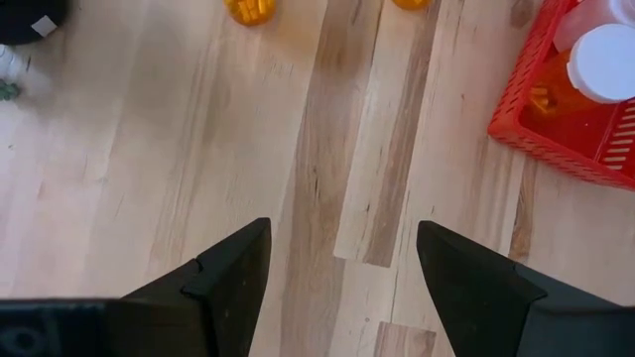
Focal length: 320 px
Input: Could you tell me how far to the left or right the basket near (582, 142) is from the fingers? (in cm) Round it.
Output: 19 cm to the right
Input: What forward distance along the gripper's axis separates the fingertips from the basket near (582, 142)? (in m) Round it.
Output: around 0.14 m
